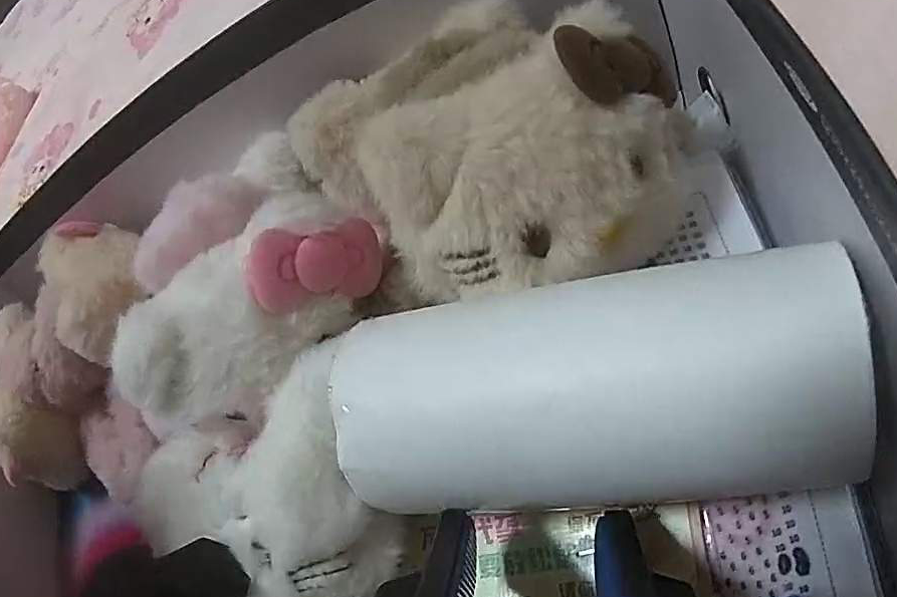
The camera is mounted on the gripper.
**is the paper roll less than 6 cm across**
yes

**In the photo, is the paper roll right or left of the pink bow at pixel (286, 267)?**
right

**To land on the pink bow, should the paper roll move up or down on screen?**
up

